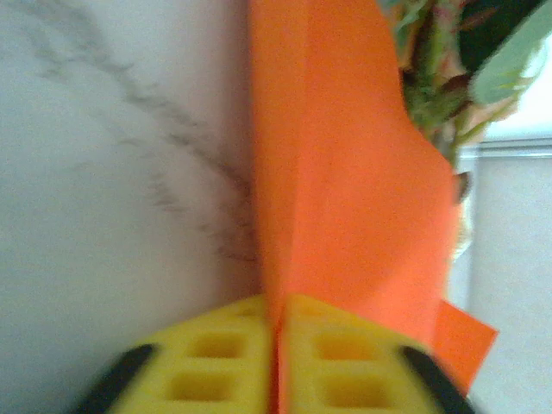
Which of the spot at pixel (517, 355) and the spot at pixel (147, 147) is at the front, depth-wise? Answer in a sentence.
The spot at pixel (147, 147) is closer.

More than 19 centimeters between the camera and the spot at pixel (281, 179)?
No.

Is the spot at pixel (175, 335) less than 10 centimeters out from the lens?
Yes.

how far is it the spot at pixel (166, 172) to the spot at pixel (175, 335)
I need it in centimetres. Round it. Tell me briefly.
~3 centimeters

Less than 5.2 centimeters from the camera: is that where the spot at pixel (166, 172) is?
No.

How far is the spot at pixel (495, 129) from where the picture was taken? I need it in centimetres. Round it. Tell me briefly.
Maybe 65 centimeters.

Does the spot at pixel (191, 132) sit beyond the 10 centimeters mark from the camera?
No.

